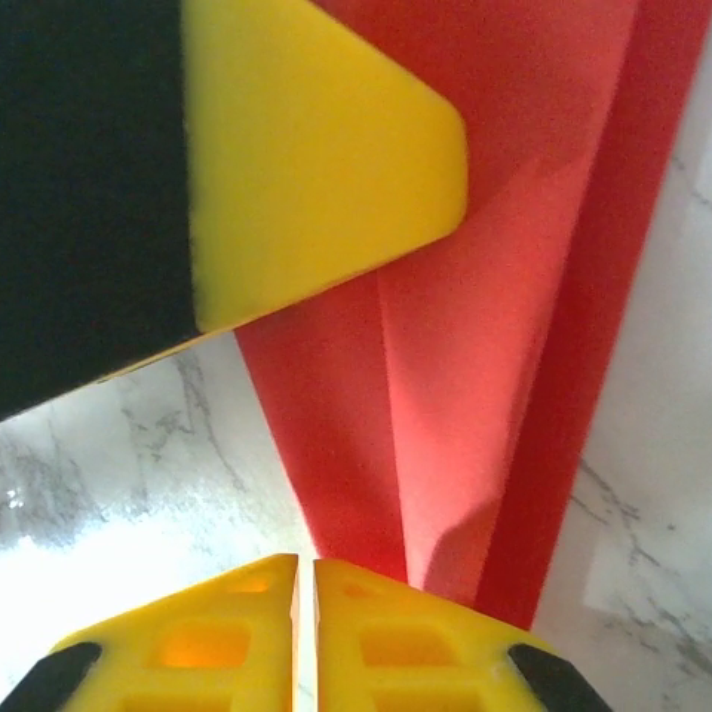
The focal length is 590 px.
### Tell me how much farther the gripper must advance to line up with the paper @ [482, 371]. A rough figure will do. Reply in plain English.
In the gripper's forward direction, the gap from the tips to the paper @ [482, 371] measures 1 centimeter.

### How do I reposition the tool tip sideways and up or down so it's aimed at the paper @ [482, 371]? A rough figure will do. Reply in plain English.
The alignment correction needed for the paper @ [482, 371] in the gripper frame is 3 centimeters to the right and 3 centimeters up.

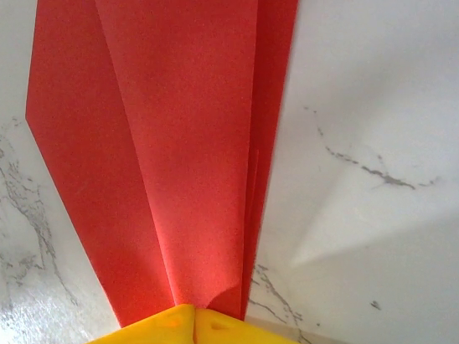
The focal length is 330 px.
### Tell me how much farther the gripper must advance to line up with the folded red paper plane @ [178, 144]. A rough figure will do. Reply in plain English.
In the gripper's forward direction, the gap from the tips to the folded red paper plane @ [178, 144] measures 2 centimeters.

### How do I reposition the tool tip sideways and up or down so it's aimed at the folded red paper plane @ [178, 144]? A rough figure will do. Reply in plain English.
The alignment correction needed for the folded red paper plane @ [178, 144] in the gripper frame is 1 centimeter to the left and 5 centimeters up.

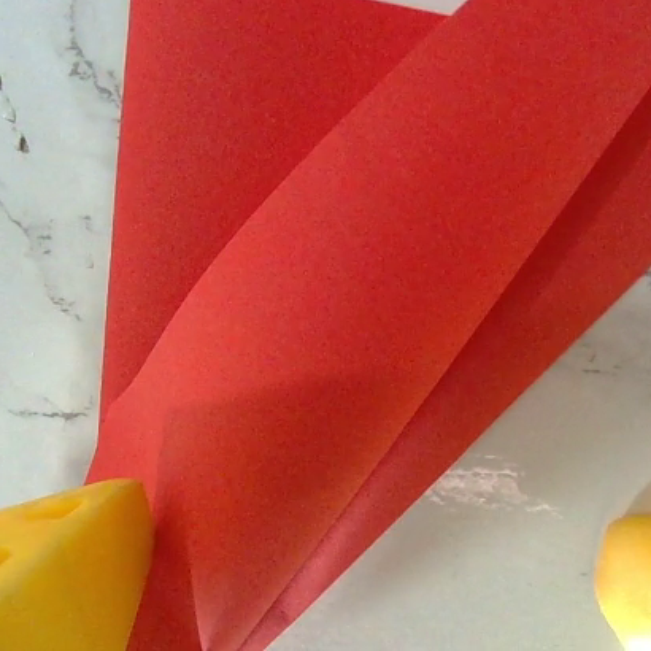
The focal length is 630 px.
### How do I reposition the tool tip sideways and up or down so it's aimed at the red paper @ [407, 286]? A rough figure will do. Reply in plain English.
The alignment correction needed for the red paper @ [407, 286] in the gripper frame is 0 centimeters to the right and 4 centimeters up.

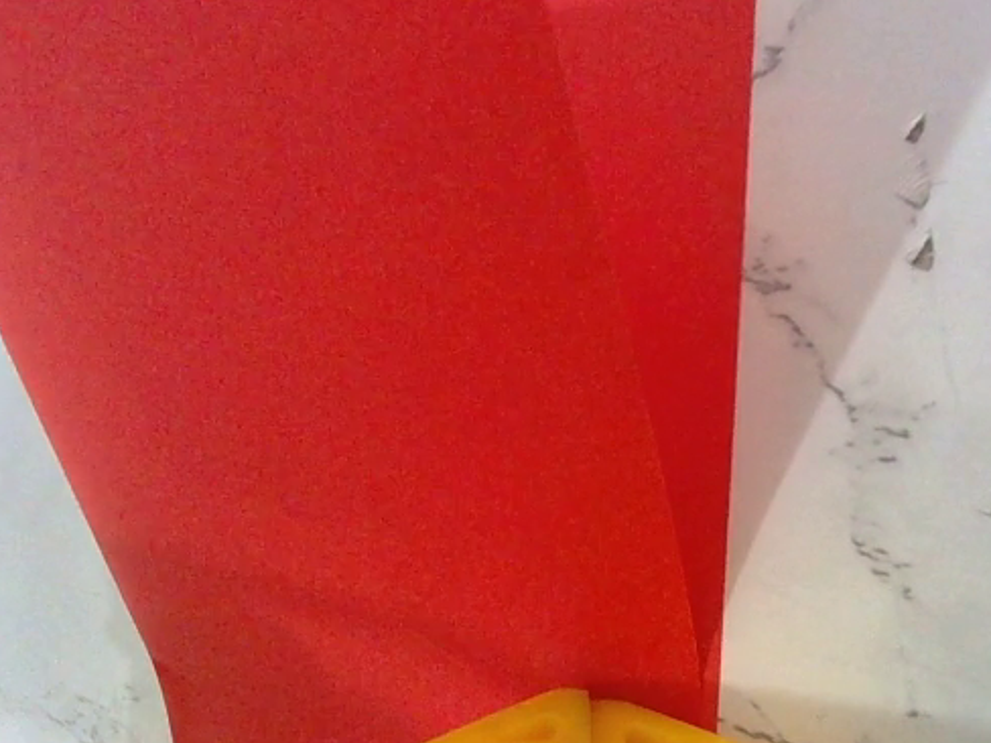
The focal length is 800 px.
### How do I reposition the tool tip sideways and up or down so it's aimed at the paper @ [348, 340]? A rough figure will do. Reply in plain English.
The alignment correction needed for the paper @ [348, 340] in the gripper frame is 3 centimeters to the left and 4 centimeters up.

